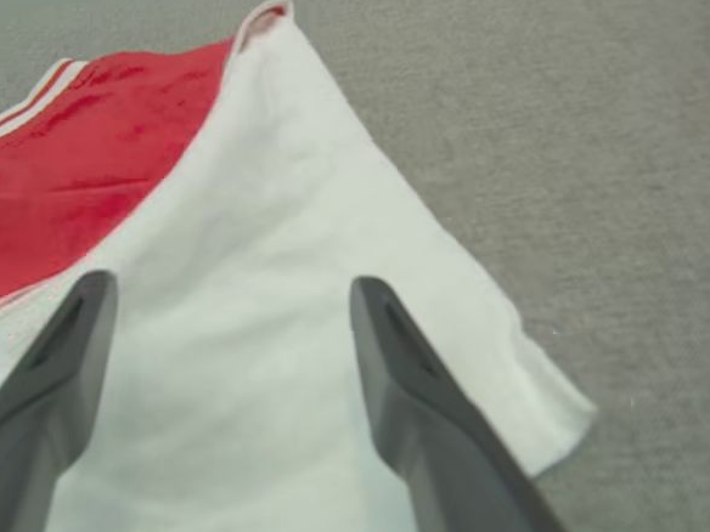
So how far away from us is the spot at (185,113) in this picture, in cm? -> 17.6 cm
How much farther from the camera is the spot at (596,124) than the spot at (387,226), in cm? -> 2.6 cm
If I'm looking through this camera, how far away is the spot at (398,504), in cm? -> 11.5 cm
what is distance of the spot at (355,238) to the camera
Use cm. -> 15.2 cm
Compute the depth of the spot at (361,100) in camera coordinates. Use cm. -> 19.8 cm
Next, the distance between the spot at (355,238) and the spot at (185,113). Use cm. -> 6.9 cm
